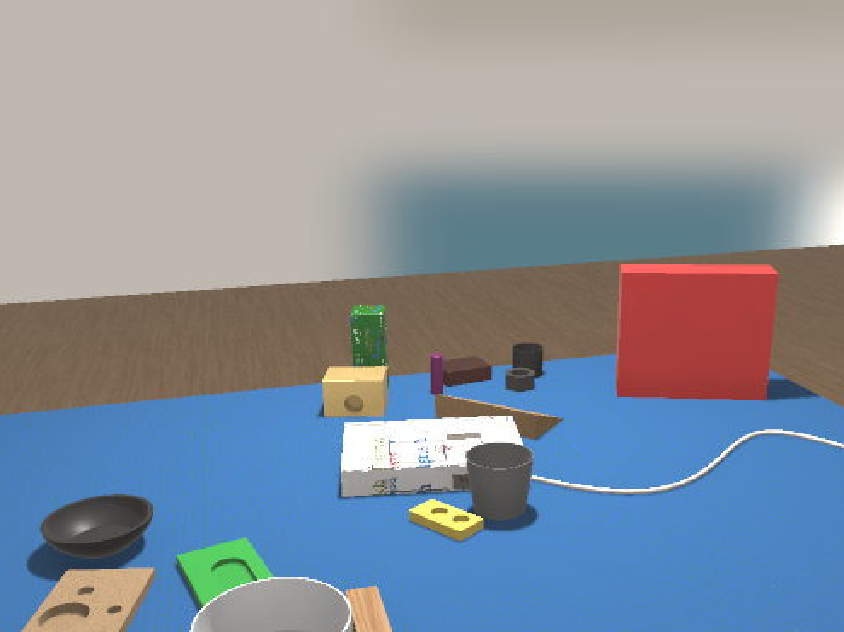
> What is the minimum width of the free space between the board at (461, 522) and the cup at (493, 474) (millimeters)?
roughly 15 millimeters
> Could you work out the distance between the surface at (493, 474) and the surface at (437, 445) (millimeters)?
roughly 136 millimeters
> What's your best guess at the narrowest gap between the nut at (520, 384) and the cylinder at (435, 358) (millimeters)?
roughly 82 millimeters
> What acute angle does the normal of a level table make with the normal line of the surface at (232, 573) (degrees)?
roughly 0 deg
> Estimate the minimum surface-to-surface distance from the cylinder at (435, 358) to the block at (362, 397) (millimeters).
roughly 61 millimeters
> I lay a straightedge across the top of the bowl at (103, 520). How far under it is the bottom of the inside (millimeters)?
roughly 22 millimeters
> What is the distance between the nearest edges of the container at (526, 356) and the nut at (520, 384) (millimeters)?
roughly 10 millimeters
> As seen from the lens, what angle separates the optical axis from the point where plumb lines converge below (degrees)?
roughly 75 deg
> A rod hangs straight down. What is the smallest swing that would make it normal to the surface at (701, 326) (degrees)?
roughly 90 deg
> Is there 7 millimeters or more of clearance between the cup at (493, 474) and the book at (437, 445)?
yes
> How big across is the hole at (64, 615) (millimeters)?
roughly 37 millimeters
